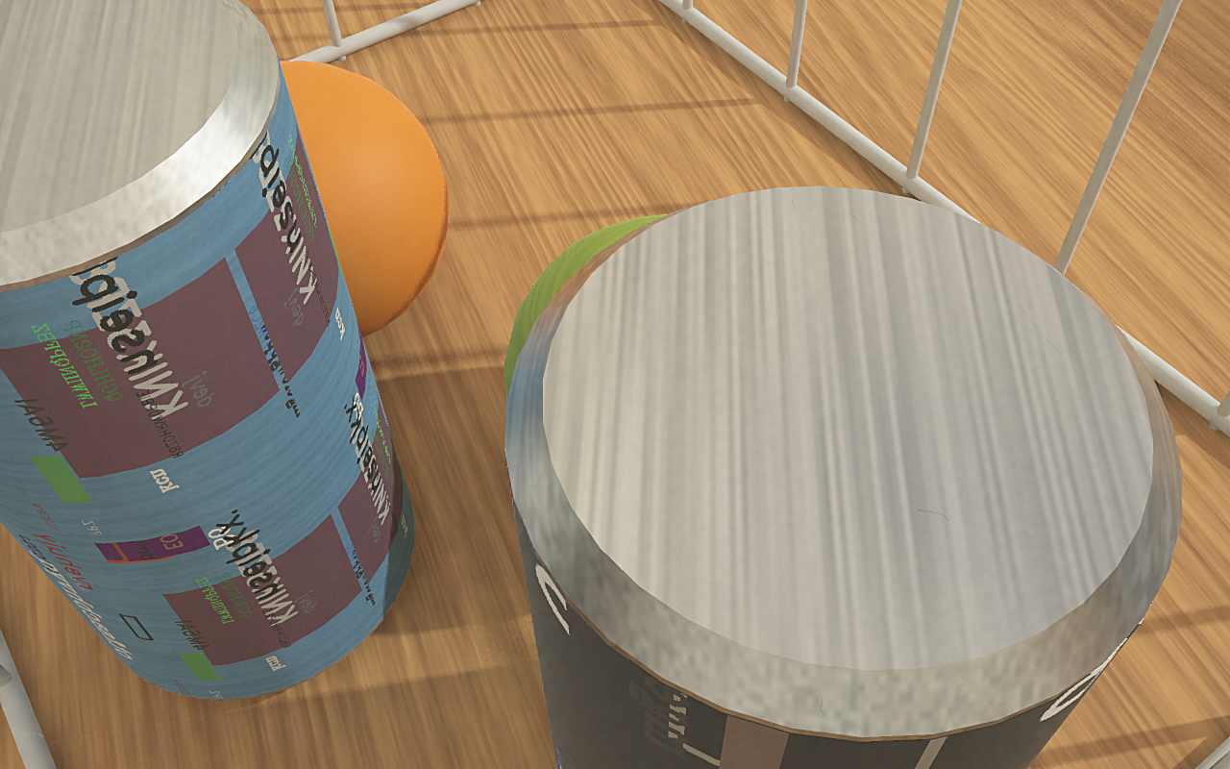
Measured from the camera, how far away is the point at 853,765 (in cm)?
9.6

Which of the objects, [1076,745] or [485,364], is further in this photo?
[485,364]

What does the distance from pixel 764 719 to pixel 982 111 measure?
0.272 meters

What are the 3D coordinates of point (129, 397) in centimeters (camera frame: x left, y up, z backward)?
(6.2, -0.2, -14.4)

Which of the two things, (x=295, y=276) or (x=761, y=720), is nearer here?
(x=761, y=720)

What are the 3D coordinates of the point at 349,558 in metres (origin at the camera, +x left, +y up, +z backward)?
(0.048, -0.031, -0.201)

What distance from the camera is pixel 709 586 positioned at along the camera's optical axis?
96 mm

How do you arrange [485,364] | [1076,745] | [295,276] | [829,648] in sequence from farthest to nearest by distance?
[485,364] → [1076,745] → [295,276] → [829,648]

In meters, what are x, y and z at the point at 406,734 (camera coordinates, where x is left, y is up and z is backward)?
(0.040, -0.067, -0.213)

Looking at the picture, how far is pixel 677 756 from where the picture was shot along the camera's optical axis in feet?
0.351

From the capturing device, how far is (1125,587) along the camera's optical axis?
0.097 m

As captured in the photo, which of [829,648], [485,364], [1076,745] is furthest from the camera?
[485,364]

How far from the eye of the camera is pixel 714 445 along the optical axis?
10.5 centimetres

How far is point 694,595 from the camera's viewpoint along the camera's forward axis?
9.5 cm

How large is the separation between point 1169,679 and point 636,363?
0.161 meters

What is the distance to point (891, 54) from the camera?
34.2 cm

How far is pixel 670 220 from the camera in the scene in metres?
0.123

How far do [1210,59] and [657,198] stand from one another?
17.8 centimetres

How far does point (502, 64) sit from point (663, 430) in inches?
10.23

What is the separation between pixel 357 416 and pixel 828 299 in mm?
98

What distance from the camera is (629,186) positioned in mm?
307

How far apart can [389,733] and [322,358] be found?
83mm

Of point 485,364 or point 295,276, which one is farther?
point 485,364
